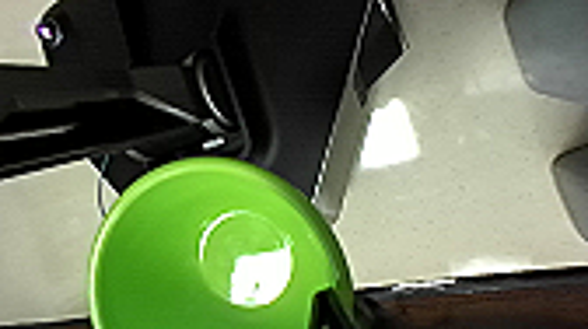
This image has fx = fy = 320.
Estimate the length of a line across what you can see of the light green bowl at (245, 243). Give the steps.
Physical size ≈ 12.8 cm
Endpoints: (96, 243), (337, 243)
Apparent size = 337 - 96 = 241 px
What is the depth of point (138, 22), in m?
0.580
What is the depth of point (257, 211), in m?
0.193
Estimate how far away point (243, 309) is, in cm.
18.7
